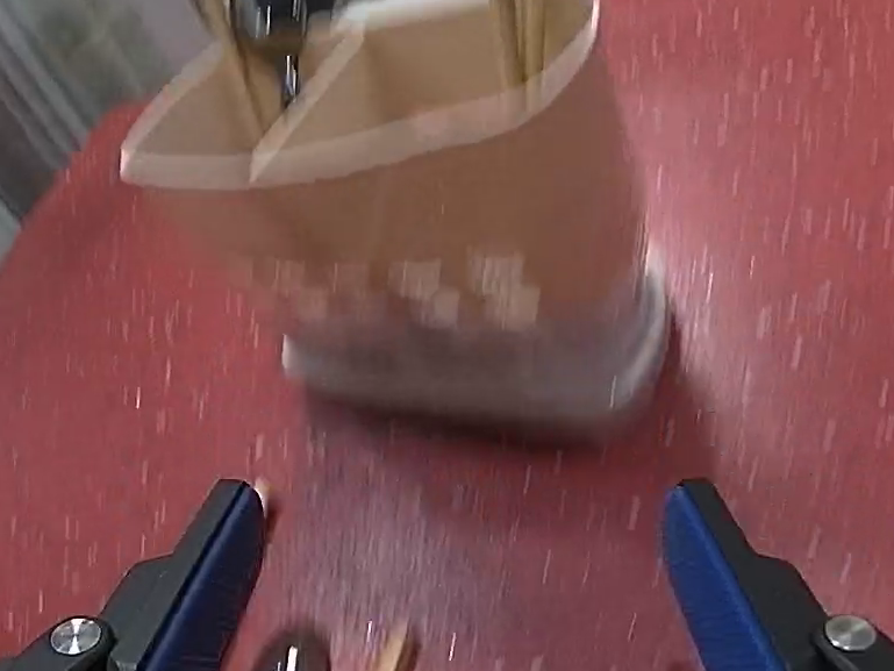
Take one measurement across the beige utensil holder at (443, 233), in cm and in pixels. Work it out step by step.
True size ≈ 13.8 cm
Opposite edges: (356, 27), (423, 412)
Size in pixels = √((423 − 356)² + (412 − 27)²) = 391 px
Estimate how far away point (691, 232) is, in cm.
29.3
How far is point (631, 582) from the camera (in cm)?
20.6
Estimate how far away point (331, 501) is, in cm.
26.6
